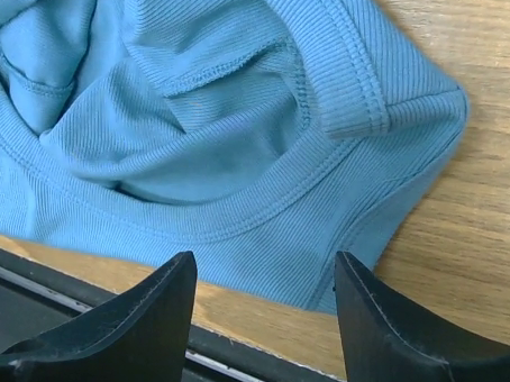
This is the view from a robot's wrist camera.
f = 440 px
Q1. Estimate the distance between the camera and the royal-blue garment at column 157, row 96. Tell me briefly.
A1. 206 mm, roughly.

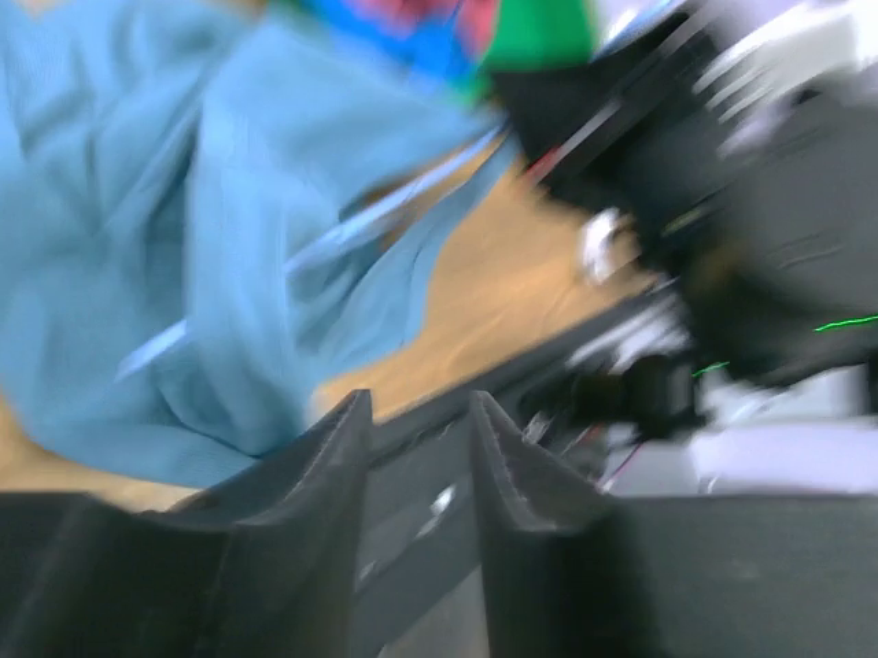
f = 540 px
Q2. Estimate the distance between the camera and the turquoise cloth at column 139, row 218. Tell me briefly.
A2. 289 mm, roughly.

